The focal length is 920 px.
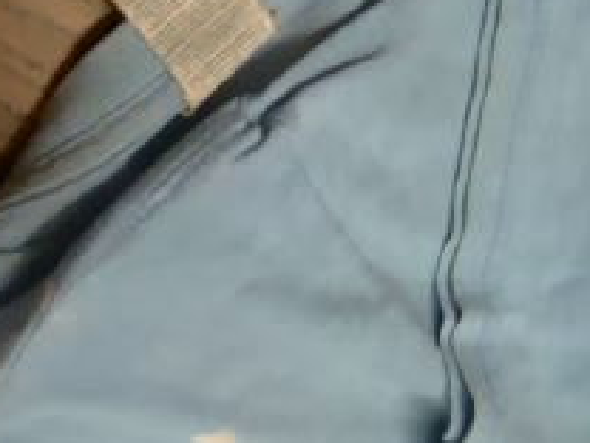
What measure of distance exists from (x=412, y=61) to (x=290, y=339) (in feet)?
0.25

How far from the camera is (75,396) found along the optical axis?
0.23 m

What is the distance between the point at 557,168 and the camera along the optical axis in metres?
0.26

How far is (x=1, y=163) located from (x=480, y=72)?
11.7cm

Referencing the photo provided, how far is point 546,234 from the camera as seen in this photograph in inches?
10.56

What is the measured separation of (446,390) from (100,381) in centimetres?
10.2

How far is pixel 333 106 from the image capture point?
22.8 cm

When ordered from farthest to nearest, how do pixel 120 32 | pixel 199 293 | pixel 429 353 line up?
pixel 429 353 → pixel 199 293 → pixel 120 32

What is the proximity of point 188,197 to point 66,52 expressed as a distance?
0.04 m

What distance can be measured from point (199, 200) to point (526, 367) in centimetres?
11.7

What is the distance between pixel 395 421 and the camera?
0.896 ft

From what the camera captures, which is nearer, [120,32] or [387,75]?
[120,32]

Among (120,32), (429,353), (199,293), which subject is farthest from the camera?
(429,353)

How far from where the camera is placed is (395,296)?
0.843 feet

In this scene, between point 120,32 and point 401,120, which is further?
point 401,120

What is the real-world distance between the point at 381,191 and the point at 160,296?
0.200 ft

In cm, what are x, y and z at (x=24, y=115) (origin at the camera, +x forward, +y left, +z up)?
(20.3, 6.1, 2.4)

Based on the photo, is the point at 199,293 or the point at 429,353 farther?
the point at 429,353

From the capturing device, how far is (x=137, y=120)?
20.5cm

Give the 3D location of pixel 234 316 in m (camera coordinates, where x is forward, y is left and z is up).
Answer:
(0.238, 0.016, -0.024)

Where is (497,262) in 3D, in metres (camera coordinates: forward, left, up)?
(0.266, -0.051, -0.012)

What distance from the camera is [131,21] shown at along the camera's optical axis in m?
0.20

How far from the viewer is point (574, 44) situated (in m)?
0.25
